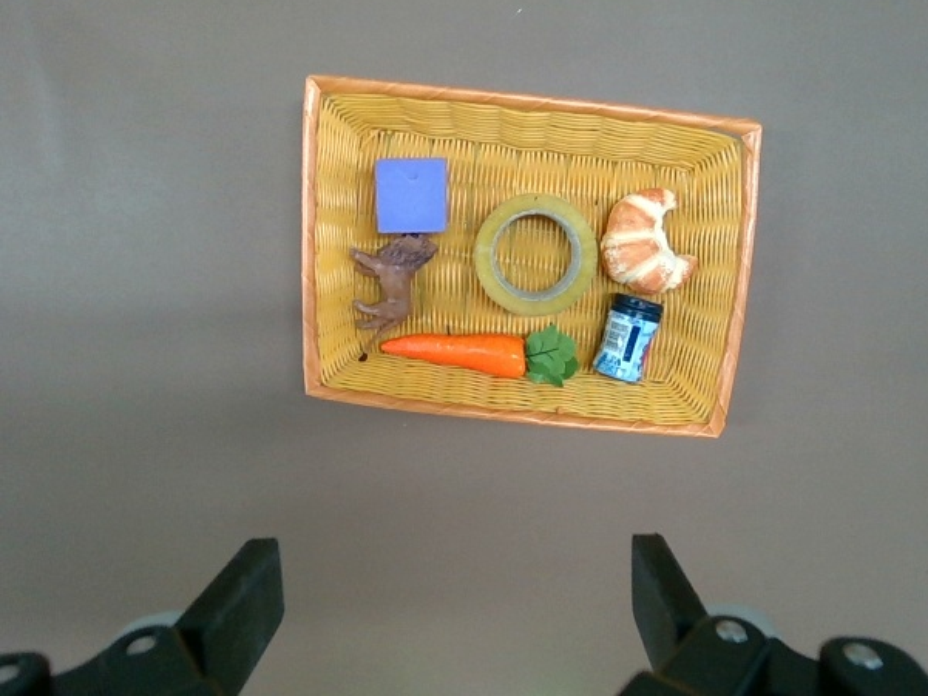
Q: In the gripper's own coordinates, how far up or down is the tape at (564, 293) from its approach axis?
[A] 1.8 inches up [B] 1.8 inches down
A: [A]
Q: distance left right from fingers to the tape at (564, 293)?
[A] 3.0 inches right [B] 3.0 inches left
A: [A]
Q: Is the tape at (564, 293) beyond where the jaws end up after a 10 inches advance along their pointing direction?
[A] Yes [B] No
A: [A]
